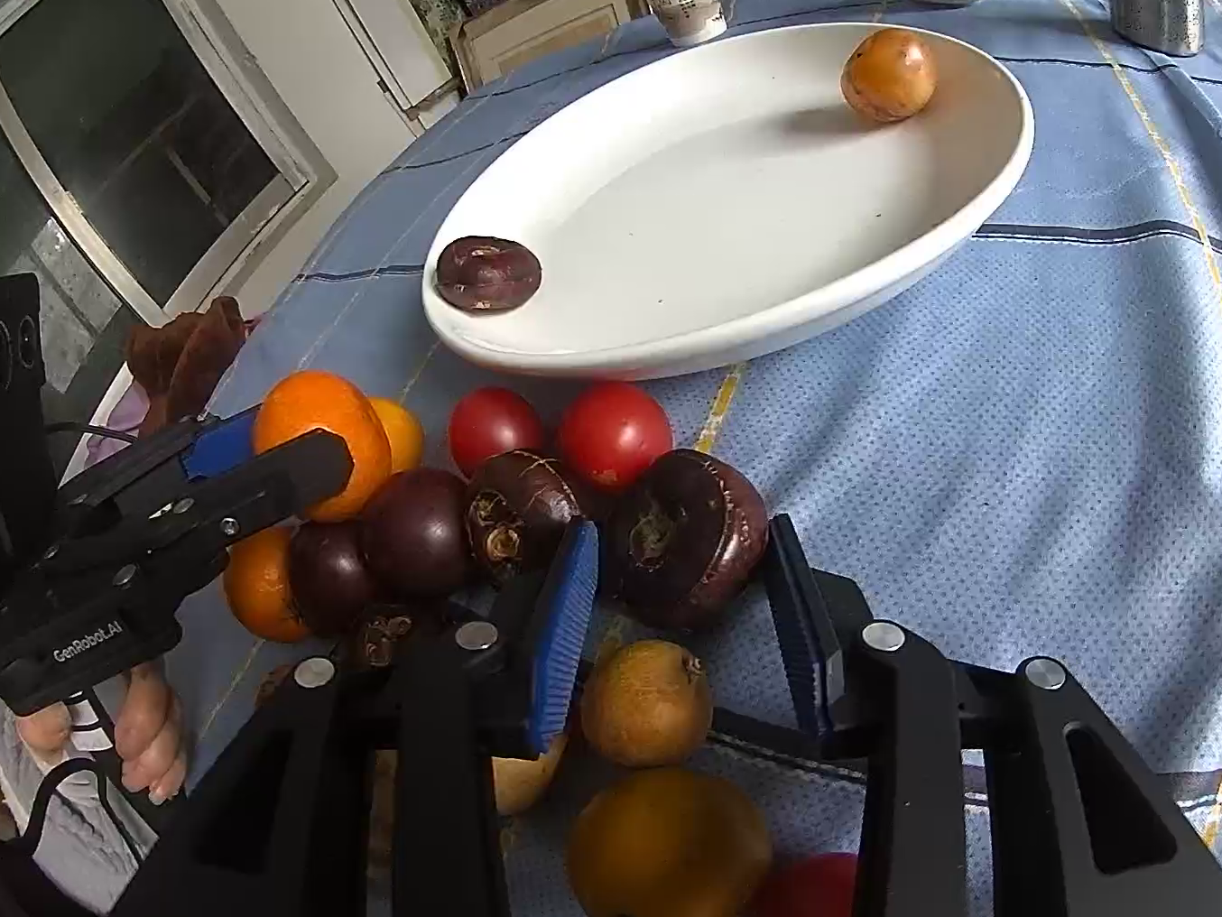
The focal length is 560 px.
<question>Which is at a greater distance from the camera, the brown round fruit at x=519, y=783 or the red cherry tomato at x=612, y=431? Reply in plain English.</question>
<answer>That would be the red cherry tomato.</answer>
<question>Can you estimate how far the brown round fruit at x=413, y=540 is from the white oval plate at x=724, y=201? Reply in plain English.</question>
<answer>Roughly 7 in.</answer>
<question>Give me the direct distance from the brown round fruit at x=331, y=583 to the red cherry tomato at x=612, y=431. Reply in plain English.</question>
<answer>Straight line: 4 in.</answer>
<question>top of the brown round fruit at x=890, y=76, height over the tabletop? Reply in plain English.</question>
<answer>Its top is 2 in up.</answer>
